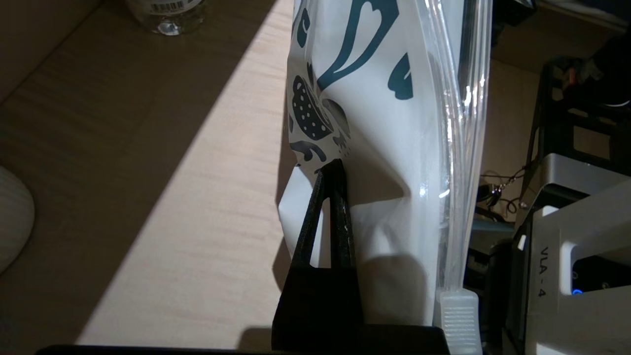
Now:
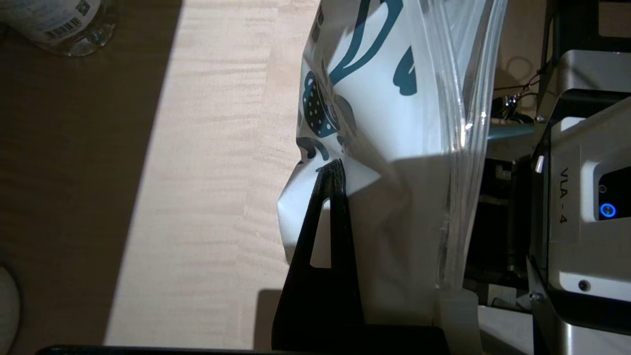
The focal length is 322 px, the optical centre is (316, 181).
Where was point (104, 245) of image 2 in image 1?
[137, 193]
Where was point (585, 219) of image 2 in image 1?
[563, 292]
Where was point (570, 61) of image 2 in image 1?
[551, 162]
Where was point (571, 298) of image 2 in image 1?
out of view
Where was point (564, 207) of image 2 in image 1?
[543, 282]
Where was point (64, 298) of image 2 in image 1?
[79, 234]
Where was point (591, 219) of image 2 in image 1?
[568, 292]
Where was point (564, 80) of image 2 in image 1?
[546, 176]
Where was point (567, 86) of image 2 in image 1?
[548, 180]
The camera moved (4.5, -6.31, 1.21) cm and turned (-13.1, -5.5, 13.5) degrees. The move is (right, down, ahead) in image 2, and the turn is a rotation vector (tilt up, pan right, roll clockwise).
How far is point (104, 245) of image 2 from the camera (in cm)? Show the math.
Same point in image 1: (137, 193)
Lens distortion: small
Without the rotation = (137, 193) rotated by (13.1, 5.5, -13.5) degrees = (174, 157)
Shift in y = 157 - 245 = -88 px
Pixels from centre = 157 - 181 = -24 px
Depth = (focal length * move down - pixels from centre * move ahead) / shift = (322 * (-6.31) - (-24) * 1.21) / (-88) = (-2031.82 - (-29.04)) / (-88) = -2002.78 / (-88) = 22.8 cm
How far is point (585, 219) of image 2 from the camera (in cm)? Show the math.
Same point in image 1: (563, 292)
Lens distortion: small
Without the rotation = (563, 292) rotated by (13.1, 5.5, -13.5) degrees = (619, 155)
Shift in y = 155 - 219 = -64 px
Pixels from centre = 155 - 181 = -26 px
Depth = (focal length * move down - pixels from centre * move ahead) / shift = (322 * (-6.31) - (-26) * 1.21) / (-64) = (-2031.82 - (-31.46)) / (-64) = -2000.36 / (-64) = 31.3 cm
